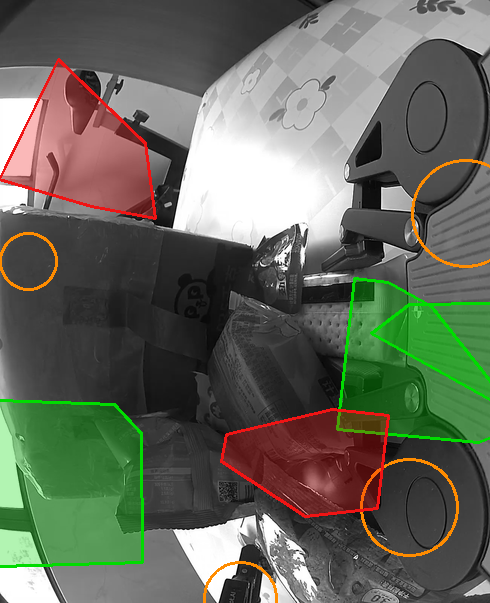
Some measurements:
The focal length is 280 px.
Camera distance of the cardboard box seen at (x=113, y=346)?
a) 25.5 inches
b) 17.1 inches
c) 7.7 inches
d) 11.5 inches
c) 7.7 inches
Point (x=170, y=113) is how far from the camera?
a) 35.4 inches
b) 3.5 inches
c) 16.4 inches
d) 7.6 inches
a) 35.4 inches
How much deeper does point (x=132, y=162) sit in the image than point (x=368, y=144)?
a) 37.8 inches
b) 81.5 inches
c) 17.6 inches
a) 37.8 inches
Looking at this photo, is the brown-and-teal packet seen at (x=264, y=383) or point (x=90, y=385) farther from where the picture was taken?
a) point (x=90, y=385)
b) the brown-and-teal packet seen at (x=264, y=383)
a) point (x=90, y=385)
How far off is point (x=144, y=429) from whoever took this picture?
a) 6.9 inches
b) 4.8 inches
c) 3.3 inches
a) 6.9 inches
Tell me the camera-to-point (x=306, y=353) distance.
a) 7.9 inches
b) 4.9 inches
b) 4.9 inches
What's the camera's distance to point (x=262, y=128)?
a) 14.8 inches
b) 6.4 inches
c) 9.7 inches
c) 9.7 inches
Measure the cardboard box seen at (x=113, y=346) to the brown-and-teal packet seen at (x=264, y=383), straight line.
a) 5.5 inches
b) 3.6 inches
a) 5.5 inches
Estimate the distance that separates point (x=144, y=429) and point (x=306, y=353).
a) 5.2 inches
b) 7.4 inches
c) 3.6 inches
a) 5.2 inches
